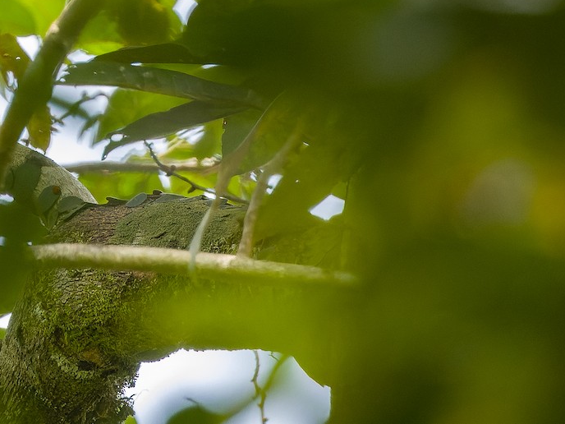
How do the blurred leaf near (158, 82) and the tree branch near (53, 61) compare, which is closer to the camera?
the tree branch
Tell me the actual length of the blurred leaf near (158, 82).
17.9 centimeters
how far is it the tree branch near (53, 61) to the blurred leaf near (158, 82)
19.7 centimeters
